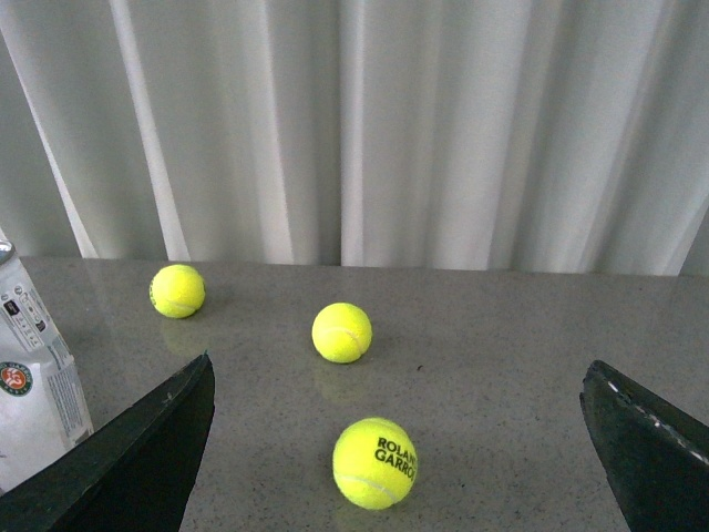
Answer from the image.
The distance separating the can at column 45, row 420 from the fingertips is 12.8 in.
